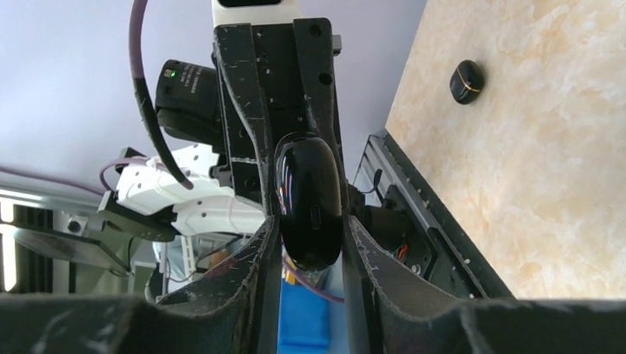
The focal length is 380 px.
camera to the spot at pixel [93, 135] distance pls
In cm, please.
Roughly 77.6 cm

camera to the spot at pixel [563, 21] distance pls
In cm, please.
Roughly 32.9 cm

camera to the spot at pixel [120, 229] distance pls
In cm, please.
Roughly 50.6 cm

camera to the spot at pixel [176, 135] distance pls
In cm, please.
Roughly 32.3 cm

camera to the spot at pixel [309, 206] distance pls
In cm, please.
Roughly 13.1 cm

